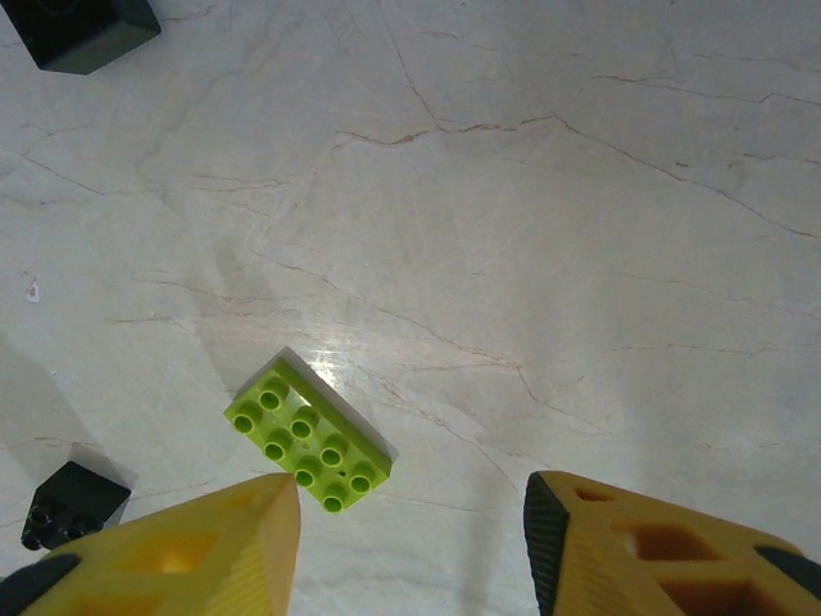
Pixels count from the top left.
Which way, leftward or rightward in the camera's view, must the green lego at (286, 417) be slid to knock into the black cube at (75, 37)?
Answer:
Leftward.
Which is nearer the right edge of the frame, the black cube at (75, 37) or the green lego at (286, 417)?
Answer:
The green lego.
